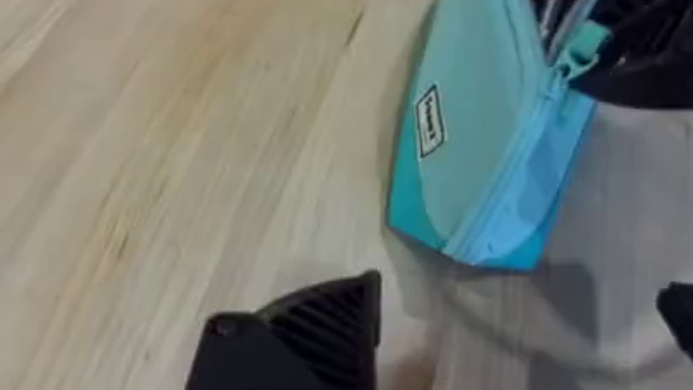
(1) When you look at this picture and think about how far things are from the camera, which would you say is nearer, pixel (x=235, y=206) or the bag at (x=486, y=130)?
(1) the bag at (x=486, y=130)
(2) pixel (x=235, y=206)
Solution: 1
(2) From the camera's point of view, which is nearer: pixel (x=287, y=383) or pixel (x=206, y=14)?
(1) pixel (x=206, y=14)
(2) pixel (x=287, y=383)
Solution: 2
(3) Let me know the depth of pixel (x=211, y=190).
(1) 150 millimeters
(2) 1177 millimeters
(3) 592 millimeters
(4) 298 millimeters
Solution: 4
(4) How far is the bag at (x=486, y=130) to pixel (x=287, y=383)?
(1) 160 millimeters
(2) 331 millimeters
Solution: 1
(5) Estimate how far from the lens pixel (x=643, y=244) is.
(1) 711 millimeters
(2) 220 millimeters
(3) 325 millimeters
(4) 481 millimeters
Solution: 3
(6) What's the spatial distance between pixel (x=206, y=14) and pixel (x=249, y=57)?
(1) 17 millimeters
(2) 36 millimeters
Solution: 2
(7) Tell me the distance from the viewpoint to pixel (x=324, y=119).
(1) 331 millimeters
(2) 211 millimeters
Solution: 1
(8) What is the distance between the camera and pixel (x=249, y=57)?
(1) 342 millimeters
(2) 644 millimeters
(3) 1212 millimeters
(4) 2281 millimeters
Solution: 1
